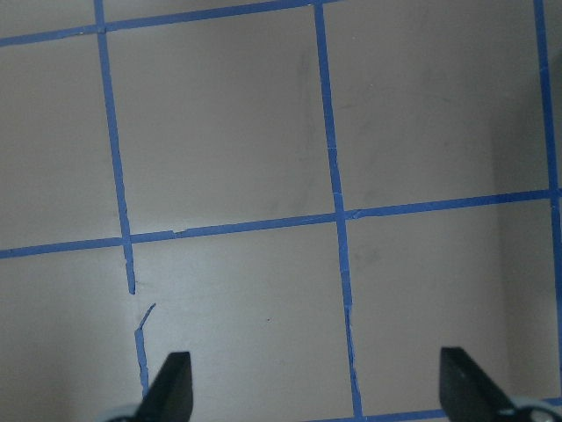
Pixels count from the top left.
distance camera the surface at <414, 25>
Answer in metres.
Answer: It's about 0.445 metres away.
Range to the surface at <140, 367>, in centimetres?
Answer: The depth is 48.3 centimetres.
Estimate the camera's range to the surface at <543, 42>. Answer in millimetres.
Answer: 441 millimetres from the camera.
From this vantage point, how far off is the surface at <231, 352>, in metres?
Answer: Maybe 0.477 metres.
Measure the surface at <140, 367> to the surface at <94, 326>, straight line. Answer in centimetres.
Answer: That's roughly 7.2 centimetres.
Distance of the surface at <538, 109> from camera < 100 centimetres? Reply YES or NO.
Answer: YES
